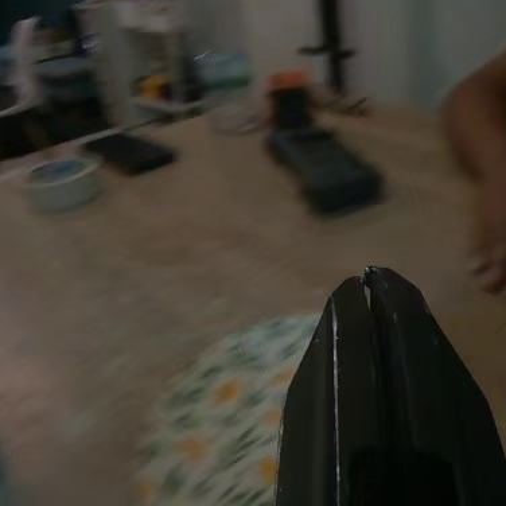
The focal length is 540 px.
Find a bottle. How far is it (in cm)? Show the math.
Location: (222, 67)
Edge pixels: (193, 37), (241, 28)
Span in pixels = sqrt((241 - 193)^2 + (37 - 28)^2) = 49 px
Physical span ≈ 5.7 cm
Distance = focal length * physical span / span in pixels = 540 * 5.7 / 49 = 62.8 cm
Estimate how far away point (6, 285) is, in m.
0.405
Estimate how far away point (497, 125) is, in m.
0.491
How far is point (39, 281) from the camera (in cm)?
40.2
